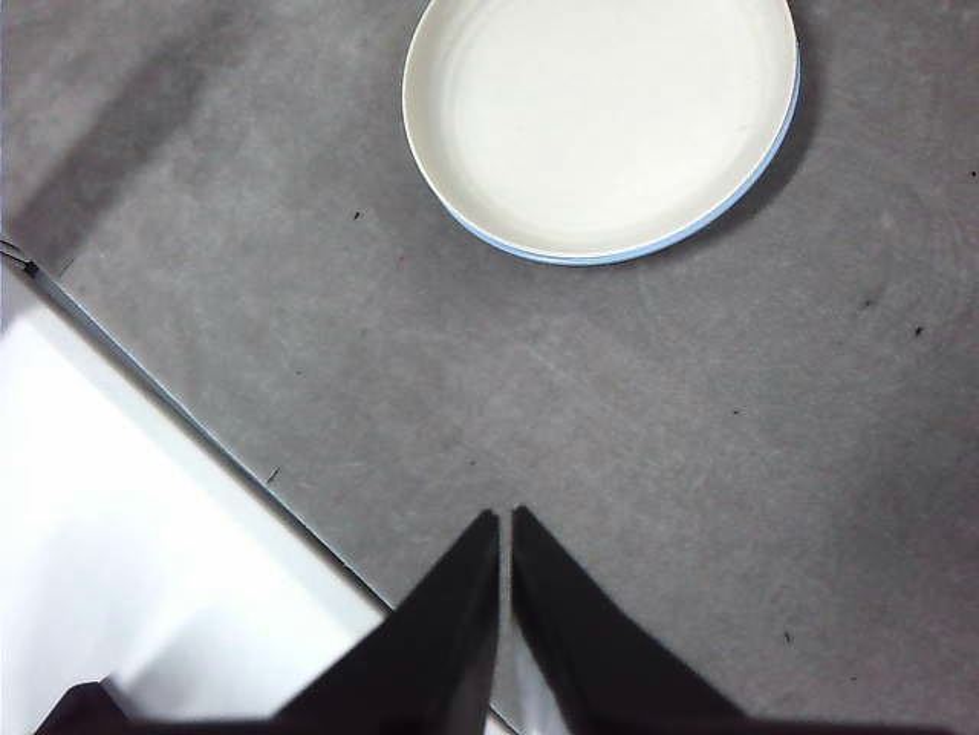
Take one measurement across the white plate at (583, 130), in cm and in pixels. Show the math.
True size: about 19.5 cm
Edges: (407, 132), (785, 132)
Size in the image = 785 - 407 = 378 px
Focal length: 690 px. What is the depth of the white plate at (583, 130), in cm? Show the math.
Distance = focal length * true size / size in the image = 690 * 19.5 / 378 = 35.6 cm
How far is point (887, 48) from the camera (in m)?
0.350
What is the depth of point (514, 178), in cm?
37.8
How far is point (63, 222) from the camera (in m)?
0.468
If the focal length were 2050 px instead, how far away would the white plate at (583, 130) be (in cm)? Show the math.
Distance = focal length * true size / size in the image = 2050 * 19.5 / 378 = 105.8 cm
